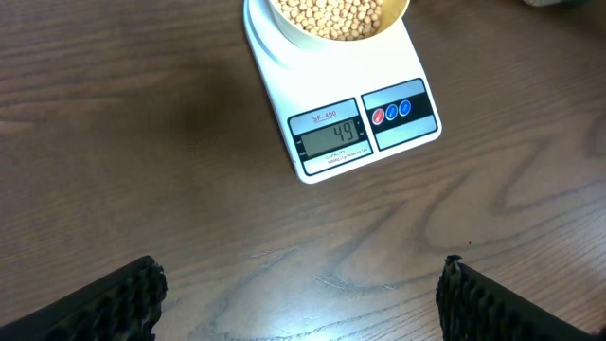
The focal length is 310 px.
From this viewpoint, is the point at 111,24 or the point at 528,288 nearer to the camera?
the point at 111,24

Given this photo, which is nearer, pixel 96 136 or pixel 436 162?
pixel 96 136

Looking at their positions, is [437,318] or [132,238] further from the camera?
[437,318]

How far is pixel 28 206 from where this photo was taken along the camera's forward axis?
247 millimetres

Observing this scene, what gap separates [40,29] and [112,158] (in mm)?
134

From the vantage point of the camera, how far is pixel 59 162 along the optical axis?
0.256 metres

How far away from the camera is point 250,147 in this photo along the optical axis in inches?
11.15

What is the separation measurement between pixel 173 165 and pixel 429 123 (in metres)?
0.240

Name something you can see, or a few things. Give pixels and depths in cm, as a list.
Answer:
- bare tabletop (143, 142): 26.9 cm
- scale (285, 80): 27.3 cm

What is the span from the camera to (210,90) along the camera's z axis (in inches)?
11.25

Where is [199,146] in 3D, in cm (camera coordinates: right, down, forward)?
(-9.6, -2.2, 27.6)

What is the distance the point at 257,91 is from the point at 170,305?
0.202 metres

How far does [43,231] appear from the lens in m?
0.246

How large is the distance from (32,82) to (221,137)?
0.166m

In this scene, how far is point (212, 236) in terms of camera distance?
0.872ft

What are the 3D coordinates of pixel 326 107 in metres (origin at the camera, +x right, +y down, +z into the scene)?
(0.018, -0.057, 0.277)

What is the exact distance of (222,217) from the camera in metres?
0.270

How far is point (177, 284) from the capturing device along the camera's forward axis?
255mm
